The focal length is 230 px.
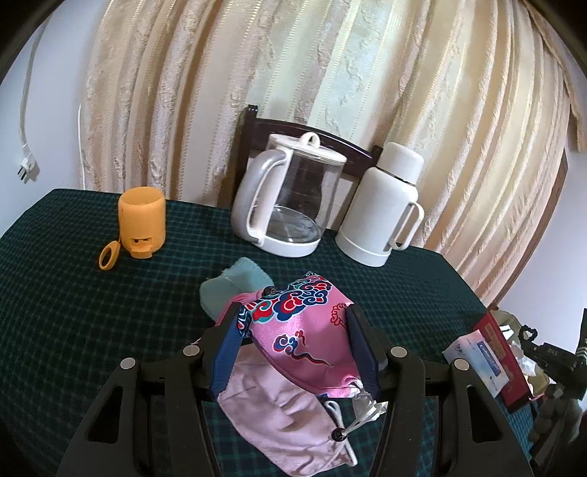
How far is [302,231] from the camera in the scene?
1.231 feet

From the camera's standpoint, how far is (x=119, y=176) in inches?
17.62

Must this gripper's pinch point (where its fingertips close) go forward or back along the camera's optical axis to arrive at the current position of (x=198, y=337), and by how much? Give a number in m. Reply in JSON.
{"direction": "forward", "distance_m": 0.081}

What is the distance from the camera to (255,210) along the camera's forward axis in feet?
1.126

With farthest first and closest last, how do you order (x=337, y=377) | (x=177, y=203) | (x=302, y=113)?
(x=302, y=113) → (x=177, y=203) → (x=337, y=377)

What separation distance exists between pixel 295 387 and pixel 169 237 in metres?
0.288

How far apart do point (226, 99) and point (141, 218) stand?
315 mm

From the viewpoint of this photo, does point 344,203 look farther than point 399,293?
Yes

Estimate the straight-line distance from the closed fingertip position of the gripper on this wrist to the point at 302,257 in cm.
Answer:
26.6

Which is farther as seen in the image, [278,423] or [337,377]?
[278,423]

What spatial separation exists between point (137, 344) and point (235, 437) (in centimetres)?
13.1

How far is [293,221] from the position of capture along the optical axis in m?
0.360

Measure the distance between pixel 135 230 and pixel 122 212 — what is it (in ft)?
0.101

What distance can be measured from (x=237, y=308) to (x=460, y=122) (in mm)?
843

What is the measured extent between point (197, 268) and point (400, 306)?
13.34 inches

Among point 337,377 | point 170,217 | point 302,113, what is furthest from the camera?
point 302,113

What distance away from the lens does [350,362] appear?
0.101 m

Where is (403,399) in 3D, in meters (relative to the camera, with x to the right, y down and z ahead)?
(0.032, 0.045, 0.051)

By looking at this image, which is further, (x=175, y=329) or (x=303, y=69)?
(x=303, y=69)

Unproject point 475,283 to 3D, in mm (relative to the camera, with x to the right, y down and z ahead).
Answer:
(1109, 213, 1045)

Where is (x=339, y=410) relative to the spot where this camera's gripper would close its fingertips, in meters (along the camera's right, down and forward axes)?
(0.045, 0.128, 0.052)

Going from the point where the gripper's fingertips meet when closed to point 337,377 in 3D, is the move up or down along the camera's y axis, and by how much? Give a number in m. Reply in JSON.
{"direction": "down", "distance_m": 0.029}

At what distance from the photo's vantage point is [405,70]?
428mm

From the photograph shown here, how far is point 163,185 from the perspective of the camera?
49.3 cm

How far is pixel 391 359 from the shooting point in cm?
7.1

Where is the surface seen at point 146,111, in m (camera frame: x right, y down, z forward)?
(-0.357, -0.331, 0.384)

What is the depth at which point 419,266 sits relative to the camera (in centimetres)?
52.5
